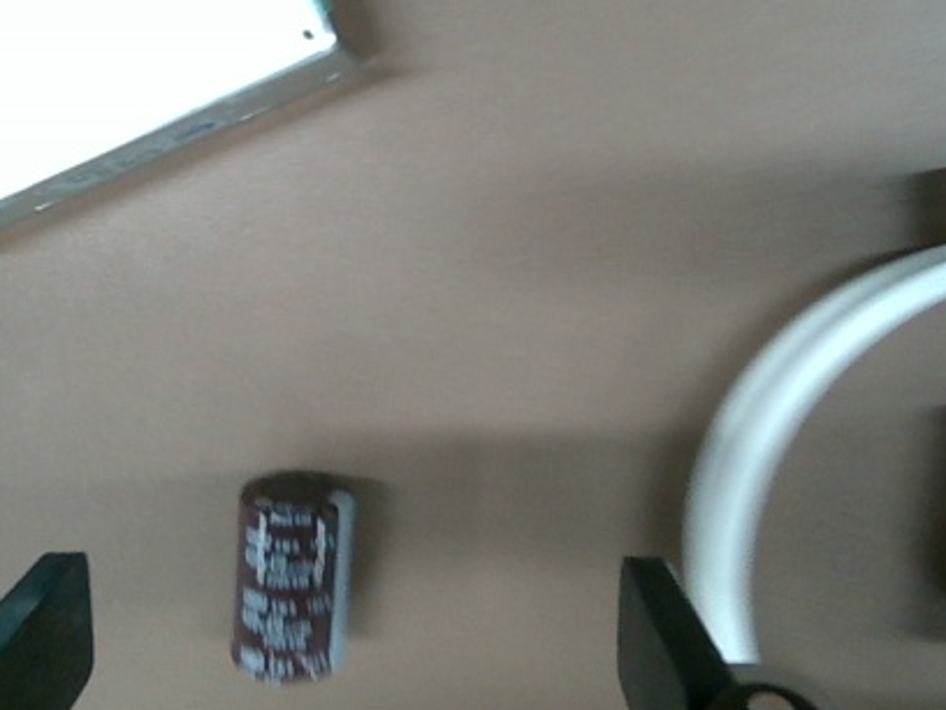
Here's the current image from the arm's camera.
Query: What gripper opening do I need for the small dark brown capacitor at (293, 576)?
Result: 3.0 centimetres.
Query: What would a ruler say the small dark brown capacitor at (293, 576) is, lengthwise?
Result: 5.4 centimetres.
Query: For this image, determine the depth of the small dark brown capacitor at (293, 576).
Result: 22.6 centimetres.
